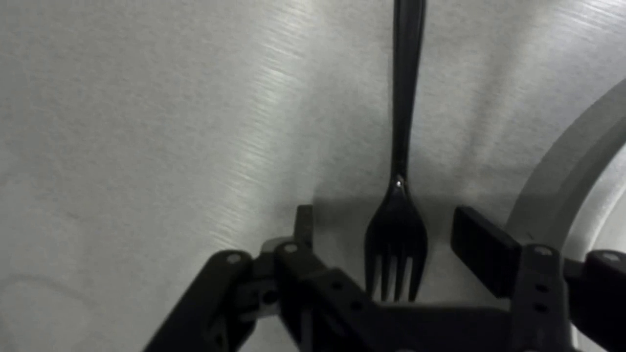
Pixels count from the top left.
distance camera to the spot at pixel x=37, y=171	20 cm
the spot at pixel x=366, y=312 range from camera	8 cm
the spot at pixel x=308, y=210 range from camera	15 cm
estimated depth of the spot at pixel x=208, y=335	8 cm
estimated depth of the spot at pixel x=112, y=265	21 cm
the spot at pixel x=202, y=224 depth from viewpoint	19 cm
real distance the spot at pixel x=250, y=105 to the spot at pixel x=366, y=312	11 cm
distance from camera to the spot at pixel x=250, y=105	17 cm
